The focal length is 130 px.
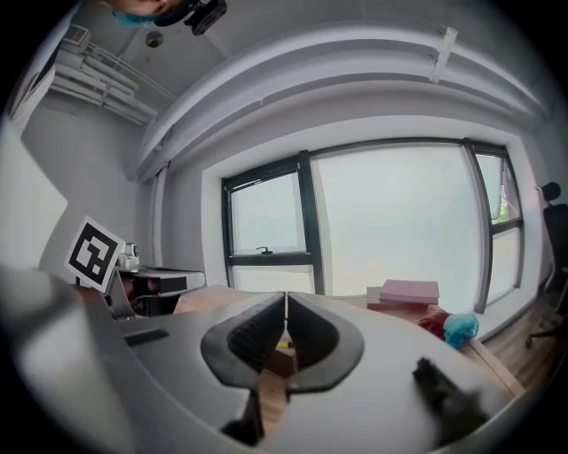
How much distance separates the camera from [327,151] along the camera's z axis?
1047 mm

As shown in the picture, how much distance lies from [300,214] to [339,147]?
2.216 ft

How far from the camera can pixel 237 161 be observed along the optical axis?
3.707 feet

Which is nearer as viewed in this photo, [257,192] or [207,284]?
[207,284]

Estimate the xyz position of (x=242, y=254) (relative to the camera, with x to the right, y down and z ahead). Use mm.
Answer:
(-437, 294, 1307)

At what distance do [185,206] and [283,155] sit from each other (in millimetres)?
1129

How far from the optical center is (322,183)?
3.635 ft

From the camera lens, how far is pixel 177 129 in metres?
0.82

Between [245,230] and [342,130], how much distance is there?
1.23 meters

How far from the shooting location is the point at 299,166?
3.612ft

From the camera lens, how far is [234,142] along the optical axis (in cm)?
103.3

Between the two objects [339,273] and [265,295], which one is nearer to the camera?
[265,295]

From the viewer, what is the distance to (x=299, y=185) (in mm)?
1091

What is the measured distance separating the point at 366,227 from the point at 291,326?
3.537 ft

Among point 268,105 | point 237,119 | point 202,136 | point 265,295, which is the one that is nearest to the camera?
point 265,295

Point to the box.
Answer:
(282,358)

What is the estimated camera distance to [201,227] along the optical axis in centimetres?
110.5

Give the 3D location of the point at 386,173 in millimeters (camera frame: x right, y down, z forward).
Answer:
(832, -437, 916)
